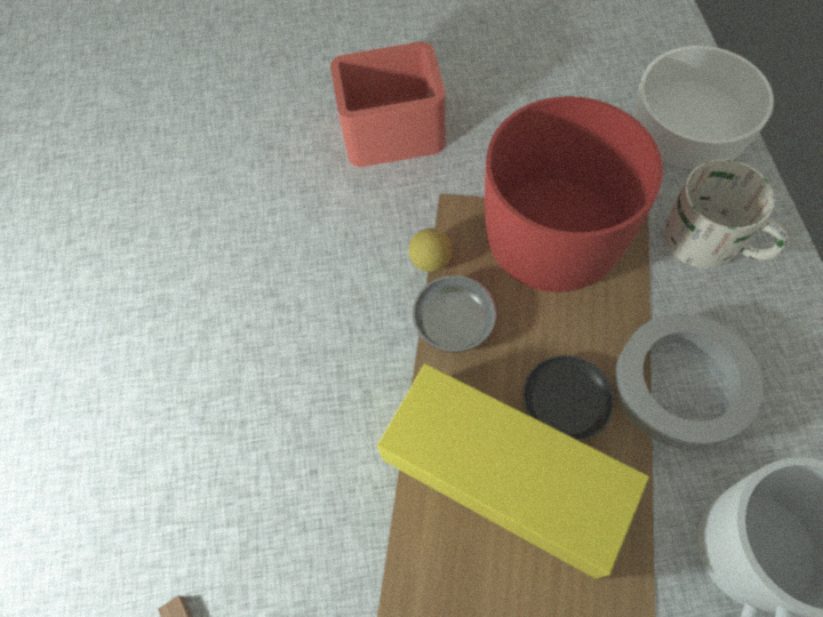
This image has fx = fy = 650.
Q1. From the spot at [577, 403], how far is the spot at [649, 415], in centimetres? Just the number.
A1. 5.7

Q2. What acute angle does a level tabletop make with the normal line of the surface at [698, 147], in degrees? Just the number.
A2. 1

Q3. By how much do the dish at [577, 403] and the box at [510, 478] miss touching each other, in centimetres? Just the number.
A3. 0.4

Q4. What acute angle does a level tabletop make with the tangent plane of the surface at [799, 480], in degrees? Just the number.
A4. 87

